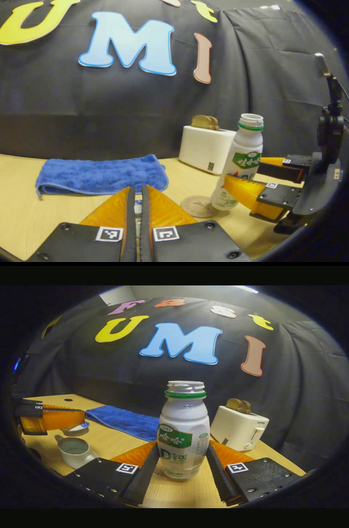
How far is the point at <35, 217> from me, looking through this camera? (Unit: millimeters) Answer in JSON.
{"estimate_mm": 128}
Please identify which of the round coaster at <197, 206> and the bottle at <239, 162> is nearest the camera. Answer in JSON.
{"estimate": "bottle"}
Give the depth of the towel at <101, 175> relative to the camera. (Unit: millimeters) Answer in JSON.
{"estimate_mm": 345}
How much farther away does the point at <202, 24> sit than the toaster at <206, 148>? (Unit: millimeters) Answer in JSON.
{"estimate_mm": 127}
